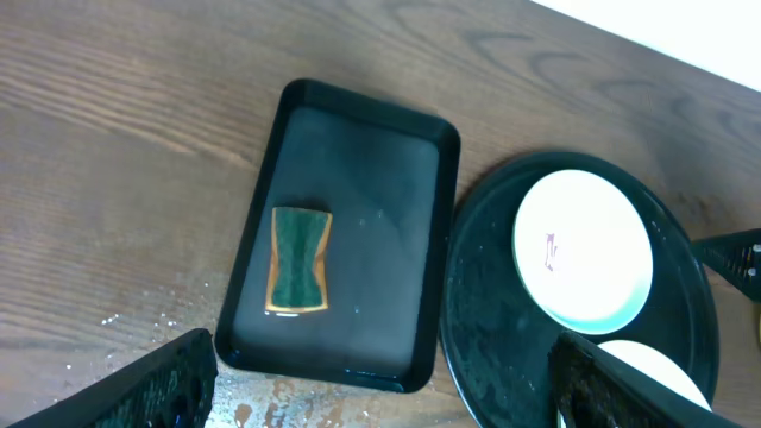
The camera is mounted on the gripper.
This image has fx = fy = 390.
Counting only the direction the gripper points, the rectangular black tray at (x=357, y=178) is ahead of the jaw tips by 0.313 m.
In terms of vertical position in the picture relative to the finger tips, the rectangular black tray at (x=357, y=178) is further up.
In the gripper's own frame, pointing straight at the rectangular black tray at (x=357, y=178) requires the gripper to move down.
